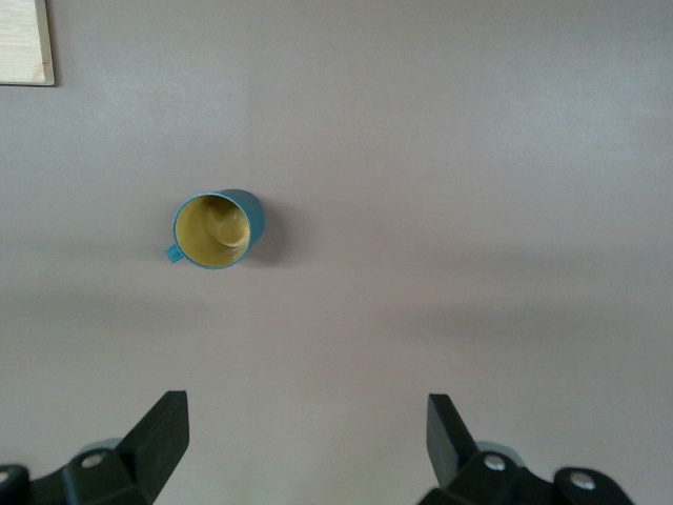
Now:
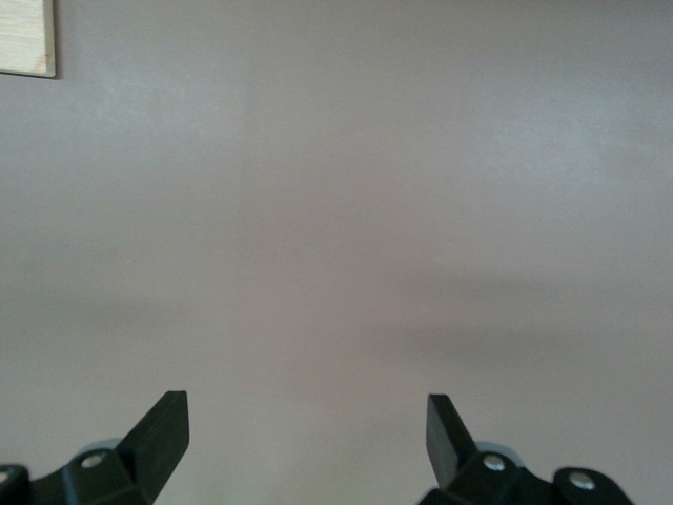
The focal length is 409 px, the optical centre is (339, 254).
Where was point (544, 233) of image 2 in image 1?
[570, 215]
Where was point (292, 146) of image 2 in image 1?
[299, 140]
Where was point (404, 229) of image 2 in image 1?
[420, 220]
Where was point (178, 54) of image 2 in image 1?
[175, 51]
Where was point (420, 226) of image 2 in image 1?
[437, 216]
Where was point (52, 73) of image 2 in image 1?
[50, 81]
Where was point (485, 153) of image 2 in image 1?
[503, 133]
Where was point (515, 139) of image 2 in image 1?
[536, 116]
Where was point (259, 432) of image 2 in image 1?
[282, 433]
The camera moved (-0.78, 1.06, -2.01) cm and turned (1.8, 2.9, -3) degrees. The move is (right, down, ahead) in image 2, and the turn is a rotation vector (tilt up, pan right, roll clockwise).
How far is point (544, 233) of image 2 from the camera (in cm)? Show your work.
Same point in image 1: (570, 215)
Lens distortion: small
With the camera's turn undone = (570, 215) rotated by (-1.8, -2.9, 3) degrees = (544, 240)
Parallax in y = 240 − 233 = 7 px, too small to triangulate
Depth by eye ≈ 54.5 cm
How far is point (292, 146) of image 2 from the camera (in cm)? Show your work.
Same point in image 1: (299, 140)
Lens distortion: small
With the camera's turn undone = (299, 140) rotated by (-1.8, -2.9, 3) degrees = (284, 151)
Parallax in x = 284 − 292 = -8 px, too small to triangulate
Depth by eye ≈ 51.6 cm
